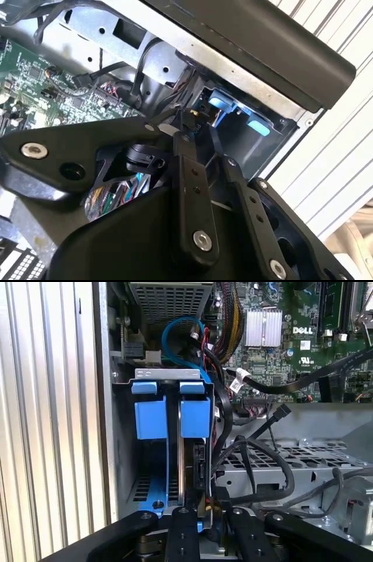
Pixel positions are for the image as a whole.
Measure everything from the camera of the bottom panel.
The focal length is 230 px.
Input: How far off is the blue-framed disk @ (195, 417) from the point at (33, 537) in centimetres?
Output: 32.6
Input: How far off is the point at (181, 491) from the point at (135, 529) in centimetres?
Output: 7.8
Input: How far off is the point at (323, 493) from the point at (292, 305) in centimetres?
Output: 22.6
Input: How far off is the point at (23, 367) from the point at (360, 504) in centimetres?
Output: 39.4
Input: Depth estimate for the blue-framed disk @ (195, 417), please. Answer in centimetres.
Output: 16.1
Input: Give the depth of the point at (292, 305) relative to the camera. Answer in centimetres.
Output: 28.4
